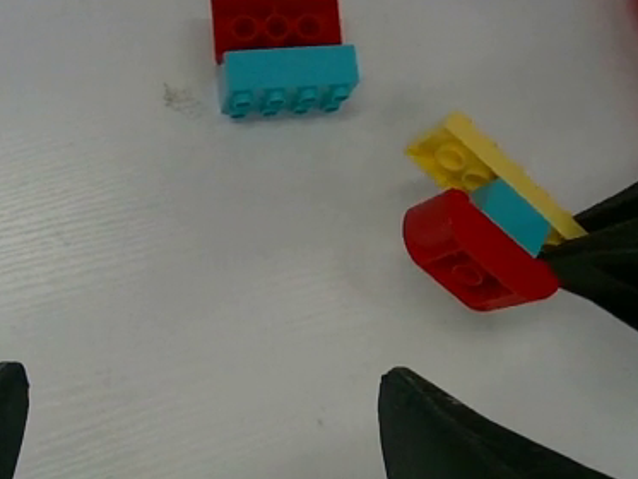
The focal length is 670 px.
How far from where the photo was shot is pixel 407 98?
0.37 m

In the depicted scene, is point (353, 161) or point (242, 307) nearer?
point (242, 307)

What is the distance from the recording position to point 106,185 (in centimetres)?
32.0

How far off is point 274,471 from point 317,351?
0.206ft

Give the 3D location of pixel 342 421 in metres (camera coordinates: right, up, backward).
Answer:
(0.012, -0.091, -0.333)

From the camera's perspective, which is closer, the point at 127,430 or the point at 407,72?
the point at 127,430

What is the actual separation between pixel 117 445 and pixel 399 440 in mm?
212

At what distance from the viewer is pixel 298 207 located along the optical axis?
0.34 metres

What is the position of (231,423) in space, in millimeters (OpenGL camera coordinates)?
(-42, -90, -318)

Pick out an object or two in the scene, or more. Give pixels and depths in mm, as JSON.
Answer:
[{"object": "red brick", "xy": [274, 19], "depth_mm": 334}, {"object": "cyan brick", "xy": [288, 79], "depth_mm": 321}]

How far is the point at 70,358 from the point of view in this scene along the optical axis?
303 mm

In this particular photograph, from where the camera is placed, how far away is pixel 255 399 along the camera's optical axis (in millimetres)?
323

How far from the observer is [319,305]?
13.35 inches

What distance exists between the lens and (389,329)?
347 mm

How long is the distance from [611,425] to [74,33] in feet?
1.13

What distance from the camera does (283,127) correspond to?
0.35m

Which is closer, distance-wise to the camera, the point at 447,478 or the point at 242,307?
the point at 447,478

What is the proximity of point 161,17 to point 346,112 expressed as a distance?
4.15 inches
